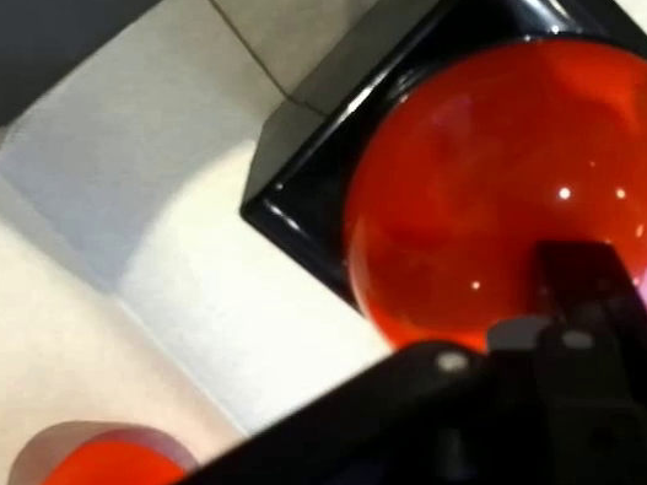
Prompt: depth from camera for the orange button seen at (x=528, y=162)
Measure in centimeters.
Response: 16.5 centimeters

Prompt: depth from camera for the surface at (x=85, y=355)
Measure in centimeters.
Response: 31.6 centimeters

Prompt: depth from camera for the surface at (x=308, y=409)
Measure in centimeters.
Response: 11.2 centimeters

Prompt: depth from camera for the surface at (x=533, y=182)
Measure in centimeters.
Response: 16.4 centimeters

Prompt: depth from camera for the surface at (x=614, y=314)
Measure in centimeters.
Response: 13.5 centimeters

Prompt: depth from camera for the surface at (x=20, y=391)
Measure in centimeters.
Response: 32.2 centimeters

